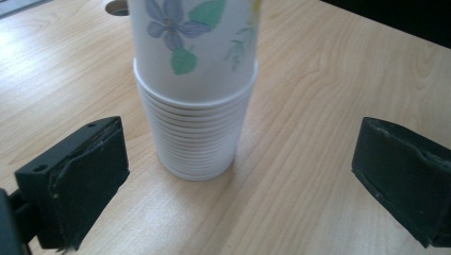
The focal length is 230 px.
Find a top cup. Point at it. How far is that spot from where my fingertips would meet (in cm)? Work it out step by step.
Where the fingertips would meet: pixel (246, 131), depth ≈ 11.2 cm
Top cup: pixel (195, 34), depth ≈ 9.2 cm
Forward = object depth - fingertip depth = 9.2 - 11.2 = -2.0 cm
Right of the fingertips ≈ -2.2 cm
Down from the fingertips ≈ -3.9 cm
Distance = √(forward² + right² + down²) = √((-2.0)² + (-2.2)² + (-3.9)²) = 4.9 cm
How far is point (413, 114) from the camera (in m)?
0.27
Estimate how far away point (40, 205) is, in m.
0.06
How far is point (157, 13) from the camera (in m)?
0.09
